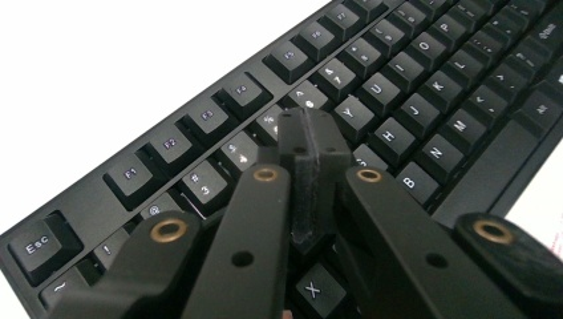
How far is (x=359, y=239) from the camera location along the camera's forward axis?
74 mm

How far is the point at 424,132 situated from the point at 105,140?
0.147 metres

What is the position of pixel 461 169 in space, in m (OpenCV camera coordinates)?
(0.078, 0.004, 0.124)

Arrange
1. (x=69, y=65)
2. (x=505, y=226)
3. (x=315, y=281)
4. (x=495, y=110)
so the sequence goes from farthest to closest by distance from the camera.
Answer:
(x=69, y=65) → (x=495, y=110) → (x=315, y=281) → (x=505, y=226)

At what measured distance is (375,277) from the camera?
0.208 feet

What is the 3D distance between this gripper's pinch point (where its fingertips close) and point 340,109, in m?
0.032

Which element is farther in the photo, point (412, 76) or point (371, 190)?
point (412, 76)

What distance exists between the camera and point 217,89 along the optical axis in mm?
129

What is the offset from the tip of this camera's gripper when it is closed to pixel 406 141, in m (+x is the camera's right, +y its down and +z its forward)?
(0.048, -0.003, 0.013)

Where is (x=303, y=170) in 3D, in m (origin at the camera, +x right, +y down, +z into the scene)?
(0.006, 0.003, 0.082)

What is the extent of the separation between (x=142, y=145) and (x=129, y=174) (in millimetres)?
13

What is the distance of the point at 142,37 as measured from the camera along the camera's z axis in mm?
164

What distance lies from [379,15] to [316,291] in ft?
0.455

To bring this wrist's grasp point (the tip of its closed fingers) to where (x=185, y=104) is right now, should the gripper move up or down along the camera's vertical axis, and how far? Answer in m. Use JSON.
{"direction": "up", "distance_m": 0.019}

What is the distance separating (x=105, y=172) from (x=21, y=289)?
0.152ft

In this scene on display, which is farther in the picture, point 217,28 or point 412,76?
point 217,28

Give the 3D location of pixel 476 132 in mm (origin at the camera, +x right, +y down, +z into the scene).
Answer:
(85, -12, 125)

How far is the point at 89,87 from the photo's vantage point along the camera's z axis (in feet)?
0.490

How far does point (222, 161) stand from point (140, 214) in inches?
1.41

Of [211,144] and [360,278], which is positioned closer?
[360,278]

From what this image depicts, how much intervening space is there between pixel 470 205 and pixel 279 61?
10.1cm

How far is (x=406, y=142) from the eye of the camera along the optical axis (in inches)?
4.76

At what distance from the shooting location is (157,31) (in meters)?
0.166

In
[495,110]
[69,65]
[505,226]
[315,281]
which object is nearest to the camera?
[505,226]

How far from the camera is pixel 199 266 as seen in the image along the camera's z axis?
0.061 meters

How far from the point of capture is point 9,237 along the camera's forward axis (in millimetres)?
102

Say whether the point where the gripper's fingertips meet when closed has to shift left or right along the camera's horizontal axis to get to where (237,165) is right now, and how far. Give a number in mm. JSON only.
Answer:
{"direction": "left", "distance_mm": 22}
